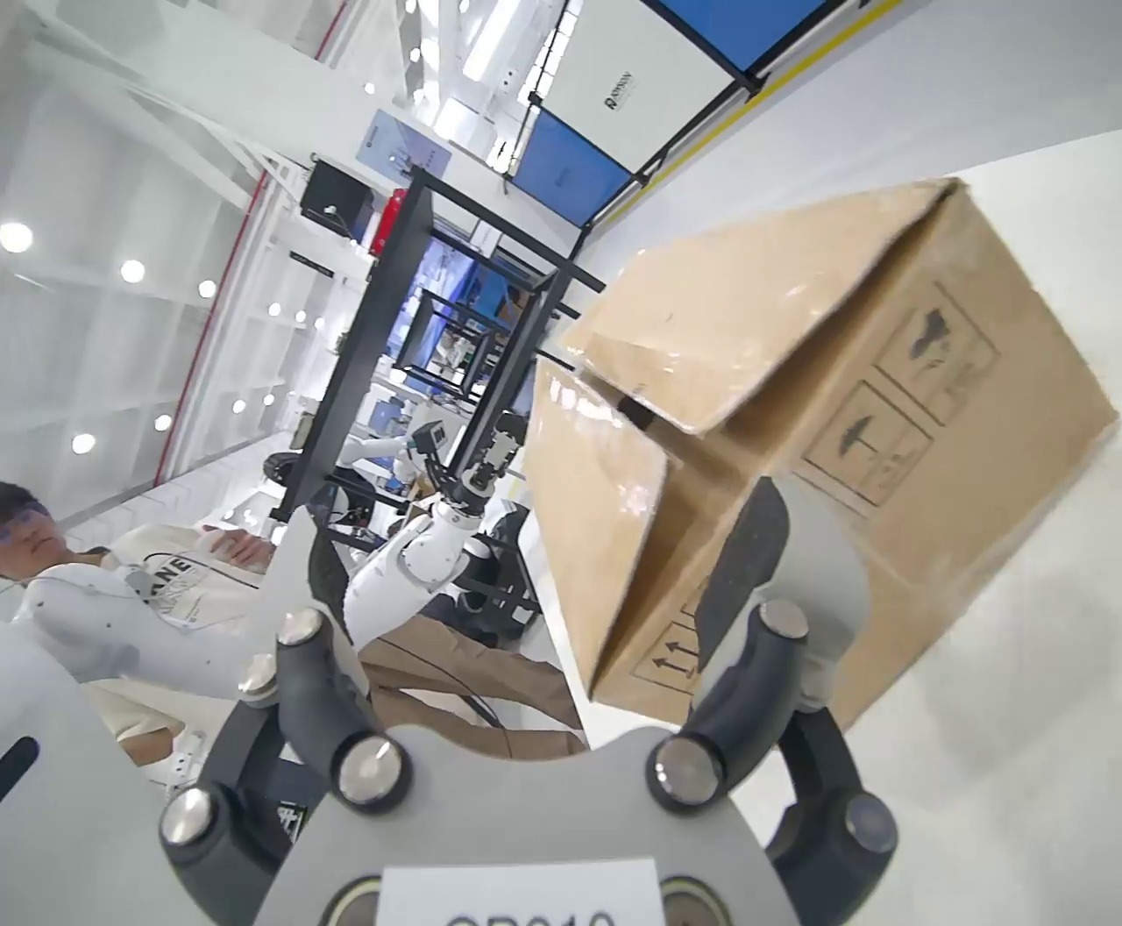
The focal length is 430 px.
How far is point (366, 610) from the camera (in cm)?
64.6
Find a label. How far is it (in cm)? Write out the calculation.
Pixel: (585, 892)
Endpoints: (380, 892), (660, 892)
Size in pixels = 660 − 380 = 280 px
Actual size ≈ 3.7 cm
Distance from the camera = focal length × actual size ÷ size in pixels = 430 × 3.7 ÷ 280 = 5.7 cm
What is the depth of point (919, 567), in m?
0.195
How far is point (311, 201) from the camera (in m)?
3.173
